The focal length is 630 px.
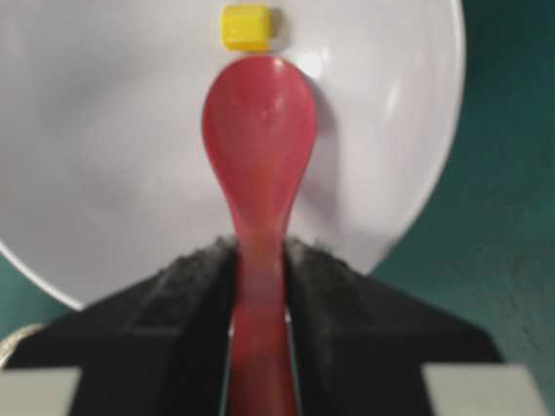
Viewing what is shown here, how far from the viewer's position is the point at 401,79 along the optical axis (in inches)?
7.59

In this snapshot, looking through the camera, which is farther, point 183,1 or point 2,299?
point 2,299

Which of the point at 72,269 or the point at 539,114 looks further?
the point at 539,114

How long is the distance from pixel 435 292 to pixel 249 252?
4.07 inches

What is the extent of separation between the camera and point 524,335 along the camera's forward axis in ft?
0.78

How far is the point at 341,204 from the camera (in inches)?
7.77

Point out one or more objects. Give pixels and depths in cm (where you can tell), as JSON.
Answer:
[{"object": "scoop", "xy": [258, 117]}, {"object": "block", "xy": [245, 27], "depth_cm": 20.3}, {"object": "bowl", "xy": [89, 156], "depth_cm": 21.4}]

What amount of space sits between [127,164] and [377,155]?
8.6cm

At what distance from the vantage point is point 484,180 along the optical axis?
0.756 ft

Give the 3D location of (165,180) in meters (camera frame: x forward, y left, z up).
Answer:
(0.220, 0.039, 0.009)

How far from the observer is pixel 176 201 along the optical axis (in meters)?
0.22

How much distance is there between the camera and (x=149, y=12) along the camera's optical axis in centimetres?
21.7

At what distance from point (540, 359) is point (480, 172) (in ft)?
0.25

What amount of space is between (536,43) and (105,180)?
15.4 cm

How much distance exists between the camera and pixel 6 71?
197 millimetres

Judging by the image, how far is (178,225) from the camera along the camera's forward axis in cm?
21.2

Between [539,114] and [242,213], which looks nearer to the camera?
[242,213]

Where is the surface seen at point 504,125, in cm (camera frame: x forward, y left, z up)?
(22.6, -8.0, 2.9)
